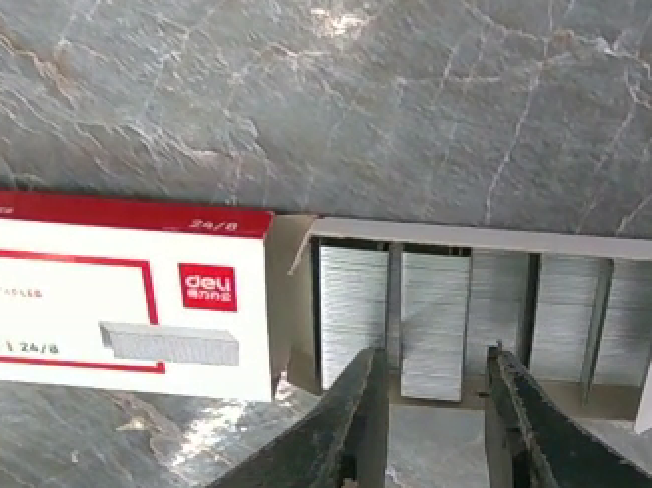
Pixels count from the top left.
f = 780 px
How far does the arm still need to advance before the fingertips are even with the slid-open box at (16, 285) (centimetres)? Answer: About 0.8 cm along the axis.
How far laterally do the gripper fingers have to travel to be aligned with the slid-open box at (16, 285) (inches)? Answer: Roughly 3.0 in to the left.
